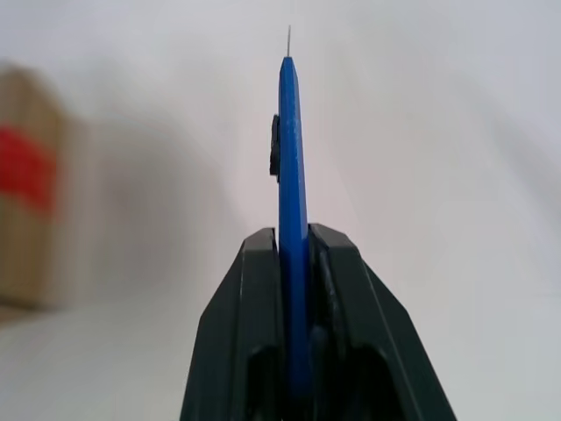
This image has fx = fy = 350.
Depth order question: does the red tape at x=25, y=167 come after the point at x=283, y=163 going away from the camera? (yes/no)
Answer: yes
Checking: how far is the brown box at x=31, y=202 from my camera right now? Roughly is fine.
Answer: 204mm
I want the one farther from the camera, the point at x=257, y=300 or the blue cutter at x=291, y=202.
Answer: the blue cutter at x=291, y=202
How far does the camera sit from the point at x=230, y=317? Roughly is fine.
Answer: 62mm
Tell me the distance between the blue cutter at x=291, y=202 and the red tape at x=25, y=167. Roughly is fine.
Answer: 197mm
Could you work out the distance between the point at x=230, y=317 and the brown box at x=31, y=202? Roughly is fine.
Answer: 200mm
Report the depth value at the point at x=289, y=271. Roughly is fine.
Answer: 76mm
